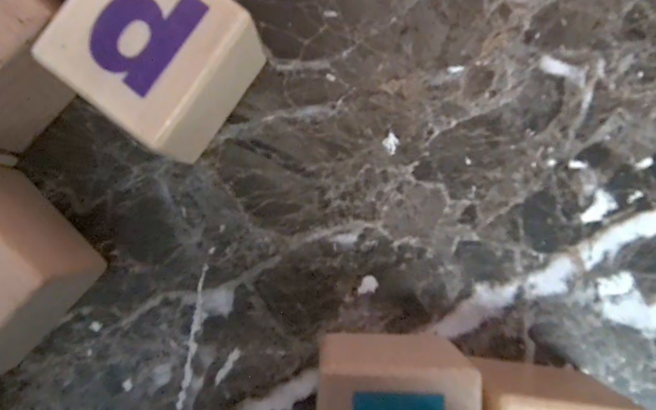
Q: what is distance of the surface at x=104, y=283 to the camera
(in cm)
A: About 12.9 centimetres.
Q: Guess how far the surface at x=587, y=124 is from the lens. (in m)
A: The camera is 0.128 metres from the surface at x=587, y=124.
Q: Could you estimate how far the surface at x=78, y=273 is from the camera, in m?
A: It's about 0.115 metres away.
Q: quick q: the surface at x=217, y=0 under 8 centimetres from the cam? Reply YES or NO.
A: NO
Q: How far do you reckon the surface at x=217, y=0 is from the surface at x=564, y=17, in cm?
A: approx 8.1 centimetres
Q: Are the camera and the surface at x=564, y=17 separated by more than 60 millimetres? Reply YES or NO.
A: YES
